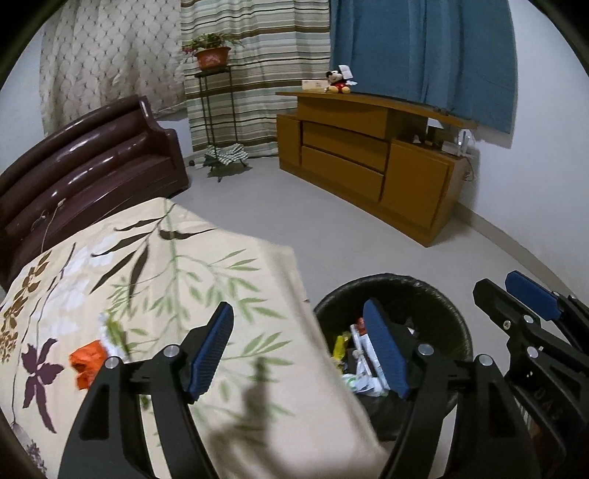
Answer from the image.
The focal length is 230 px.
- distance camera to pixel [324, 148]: 135.2 cm
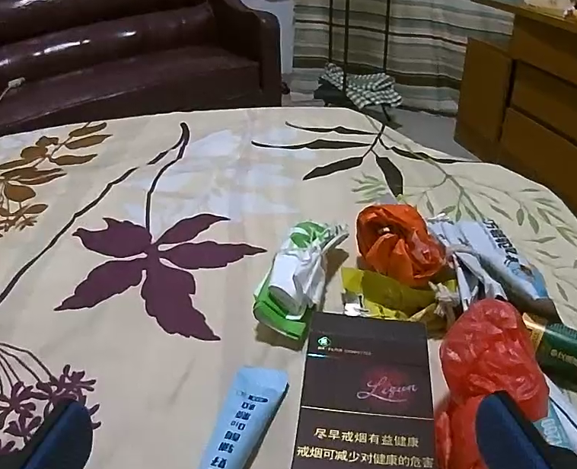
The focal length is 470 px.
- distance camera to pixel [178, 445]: 17.8 cm
